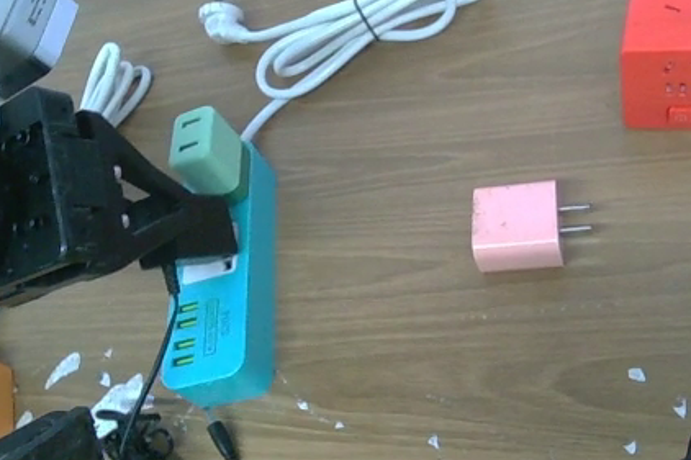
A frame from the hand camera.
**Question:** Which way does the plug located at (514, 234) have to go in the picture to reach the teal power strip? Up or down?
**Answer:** down

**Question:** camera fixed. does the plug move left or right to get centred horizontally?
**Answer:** left

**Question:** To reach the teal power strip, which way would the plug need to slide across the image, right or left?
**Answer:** left

